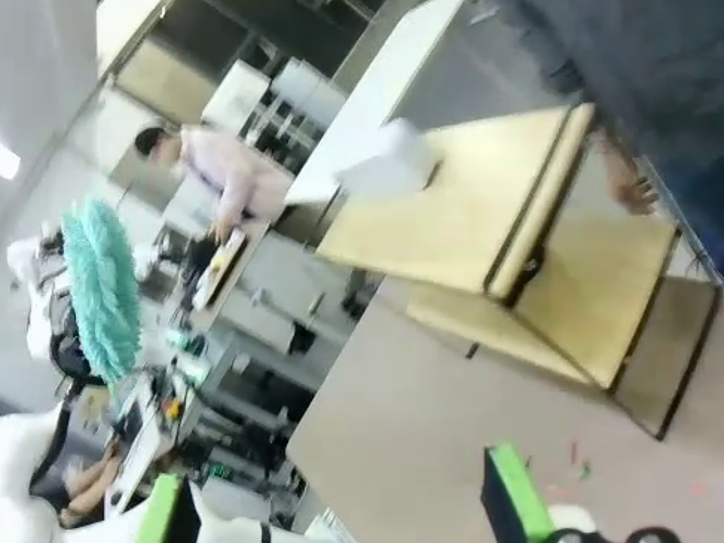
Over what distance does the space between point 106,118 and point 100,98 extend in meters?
0.235

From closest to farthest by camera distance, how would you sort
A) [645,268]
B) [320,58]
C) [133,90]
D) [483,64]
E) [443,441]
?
1. [645,268]
2. [443,441]
3. [483,64]
4. [133,90]
5. [320,58]

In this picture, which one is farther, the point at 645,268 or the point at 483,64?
the point at 483,64

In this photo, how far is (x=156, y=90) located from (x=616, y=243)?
19.971 feet

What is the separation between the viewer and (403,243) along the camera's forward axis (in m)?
0.557

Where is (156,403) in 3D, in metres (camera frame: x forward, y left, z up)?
(2.560, 1.057, -0.679)

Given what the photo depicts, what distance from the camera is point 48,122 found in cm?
420.8

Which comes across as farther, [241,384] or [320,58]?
[320,58]

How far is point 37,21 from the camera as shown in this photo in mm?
2607

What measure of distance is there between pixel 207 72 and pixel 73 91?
178.5cm

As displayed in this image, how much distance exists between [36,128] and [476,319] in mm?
4610

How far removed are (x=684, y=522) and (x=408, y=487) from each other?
1.559 ft

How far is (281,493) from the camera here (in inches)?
96.12

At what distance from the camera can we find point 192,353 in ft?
8.787

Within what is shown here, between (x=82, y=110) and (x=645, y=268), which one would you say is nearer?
(x=645, y=268)

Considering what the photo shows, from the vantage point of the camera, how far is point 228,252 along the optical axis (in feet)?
7.794

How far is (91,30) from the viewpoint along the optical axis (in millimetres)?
3678

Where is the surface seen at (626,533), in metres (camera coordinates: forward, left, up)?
(0.512, -0.311, -0.293)

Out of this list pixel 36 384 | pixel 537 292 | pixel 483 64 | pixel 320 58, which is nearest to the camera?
pixel 537 292

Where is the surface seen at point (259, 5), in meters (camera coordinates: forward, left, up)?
(5.770, 1.167, 3.198)

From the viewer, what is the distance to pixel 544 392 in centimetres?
73.2

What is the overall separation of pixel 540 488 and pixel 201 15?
624.4 centimetres

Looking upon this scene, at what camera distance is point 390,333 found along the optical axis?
3.685ft
